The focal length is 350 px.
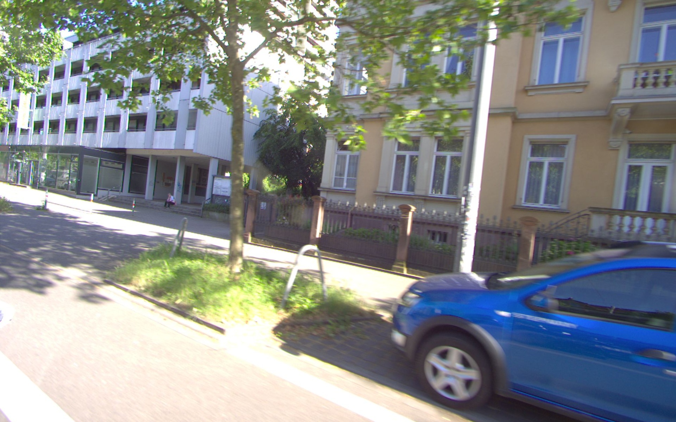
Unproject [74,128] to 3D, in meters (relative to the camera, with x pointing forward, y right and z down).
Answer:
(36.95, -28.18, -9.45)

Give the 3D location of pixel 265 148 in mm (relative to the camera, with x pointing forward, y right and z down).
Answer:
(25738, -5445, -5149)

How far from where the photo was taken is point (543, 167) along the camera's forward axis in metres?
11.9

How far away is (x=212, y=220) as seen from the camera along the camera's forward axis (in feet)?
72.8

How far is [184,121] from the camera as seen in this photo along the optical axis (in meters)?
24.8

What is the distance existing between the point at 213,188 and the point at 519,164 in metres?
18.0

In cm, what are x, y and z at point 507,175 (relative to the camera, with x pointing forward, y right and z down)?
(1184, 571, -147)

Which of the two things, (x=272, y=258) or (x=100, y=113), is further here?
(x=100, y=113)

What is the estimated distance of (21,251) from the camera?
23.0ft

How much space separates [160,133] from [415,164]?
70.0 ft

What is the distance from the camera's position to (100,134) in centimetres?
3109

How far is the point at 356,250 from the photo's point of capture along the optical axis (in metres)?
11.0

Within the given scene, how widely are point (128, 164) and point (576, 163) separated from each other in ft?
111

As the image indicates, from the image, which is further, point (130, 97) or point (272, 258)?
point (272, 258)

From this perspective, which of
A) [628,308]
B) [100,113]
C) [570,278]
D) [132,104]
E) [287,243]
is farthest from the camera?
[100,113]

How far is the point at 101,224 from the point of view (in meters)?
13.3

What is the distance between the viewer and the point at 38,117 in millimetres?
38645

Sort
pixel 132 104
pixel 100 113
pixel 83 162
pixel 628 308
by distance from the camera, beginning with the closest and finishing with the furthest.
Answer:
pixel 628 308 → pixel 132 104 → pixel 100 113 → pixel 83 162

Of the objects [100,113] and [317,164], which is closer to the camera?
[317,164]

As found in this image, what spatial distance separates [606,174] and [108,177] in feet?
126

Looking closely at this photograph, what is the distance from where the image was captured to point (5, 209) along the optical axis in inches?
545

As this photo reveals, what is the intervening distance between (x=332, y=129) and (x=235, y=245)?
249 centimetres

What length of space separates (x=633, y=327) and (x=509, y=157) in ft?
30.9
